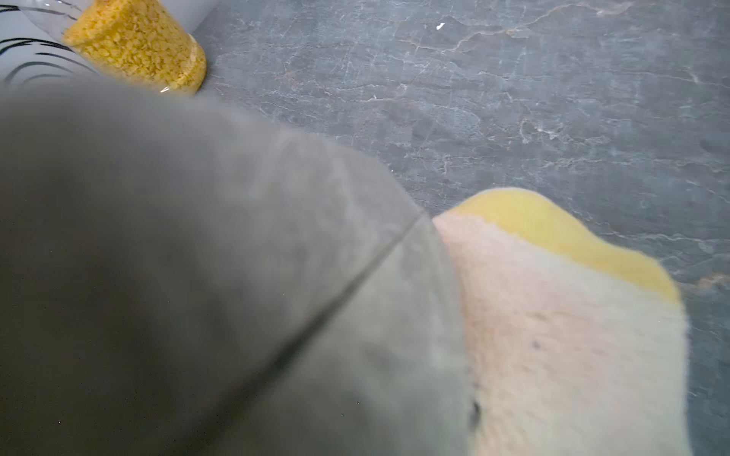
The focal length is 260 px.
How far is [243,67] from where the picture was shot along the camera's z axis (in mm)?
417

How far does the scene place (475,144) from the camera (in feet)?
0.930

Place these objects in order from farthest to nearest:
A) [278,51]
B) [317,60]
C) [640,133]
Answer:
[278,51], [317,60], [640,133]

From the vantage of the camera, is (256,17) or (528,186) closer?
(528,186)

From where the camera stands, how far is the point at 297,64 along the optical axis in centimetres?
39.0

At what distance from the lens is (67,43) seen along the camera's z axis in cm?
32.6

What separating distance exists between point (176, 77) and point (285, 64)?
0.167 meters

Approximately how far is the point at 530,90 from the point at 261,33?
0.420 m

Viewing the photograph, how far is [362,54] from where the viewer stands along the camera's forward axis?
364mm

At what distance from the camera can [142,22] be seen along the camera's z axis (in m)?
0.336

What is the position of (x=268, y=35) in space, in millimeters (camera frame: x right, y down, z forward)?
(-148, -300, 427)

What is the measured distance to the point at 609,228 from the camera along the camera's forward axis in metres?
0.230

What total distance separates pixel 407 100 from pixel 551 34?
0.180 meters

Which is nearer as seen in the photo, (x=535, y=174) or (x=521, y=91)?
(x=535, y=174)

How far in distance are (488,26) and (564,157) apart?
19.3cm

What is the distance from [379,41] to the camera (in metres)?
0.364

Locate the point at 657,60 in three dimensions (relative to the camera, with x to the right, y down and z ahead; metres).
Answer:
(0.311, -0.161, 0.264)

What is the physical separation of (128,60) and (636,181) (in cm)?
60.5

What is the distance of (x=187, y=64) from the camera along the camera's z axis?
39.9 centimetres

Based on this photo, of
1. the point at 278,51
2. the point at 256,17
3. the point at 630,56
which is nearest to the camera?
the point at 630,56

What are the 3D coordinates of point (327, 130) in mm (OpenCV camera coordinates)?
(-40, -118, 338)

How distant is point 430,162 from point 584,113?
161 millimetres

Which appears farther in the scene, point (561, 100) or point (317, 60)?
point (317, 60)
